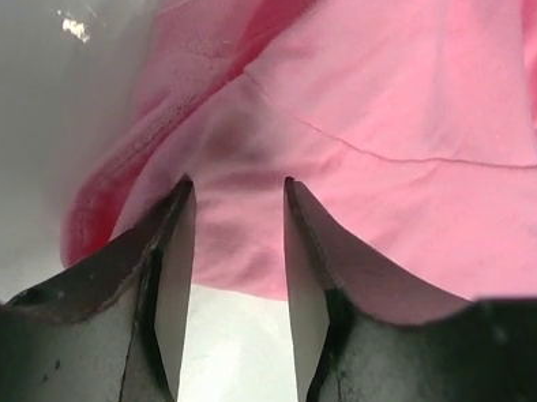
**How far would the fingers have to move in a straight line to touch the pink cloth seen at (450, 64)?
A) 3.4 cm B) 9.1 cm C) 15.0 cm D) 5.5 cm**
B)

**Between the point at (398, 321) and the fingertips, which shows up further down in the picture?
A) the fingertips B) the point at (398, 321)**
B)

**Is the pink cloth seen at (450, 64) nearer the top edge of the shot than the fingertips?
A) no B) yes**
B)

